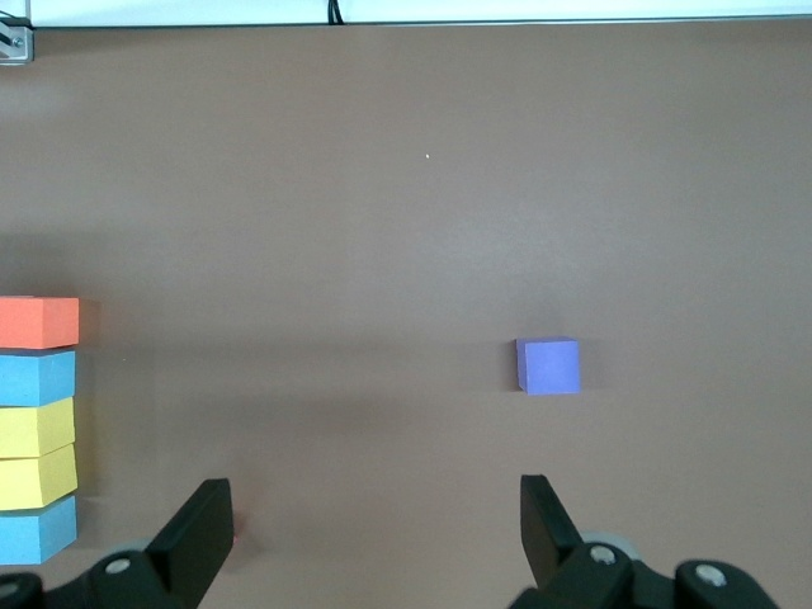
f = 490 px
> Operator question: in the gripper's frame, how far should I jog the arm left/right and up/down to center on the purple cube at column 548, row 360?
Go 17.2 centimeters to the right and 4.7 centimeters down.
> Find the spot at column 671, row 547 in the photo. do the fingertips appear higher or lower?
The fingertips are higher in the photo.
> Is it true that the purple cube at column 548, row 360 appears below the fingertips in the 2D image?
No.
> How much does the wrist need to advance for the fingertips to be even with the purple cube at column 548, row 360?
38.7 centimeters more.
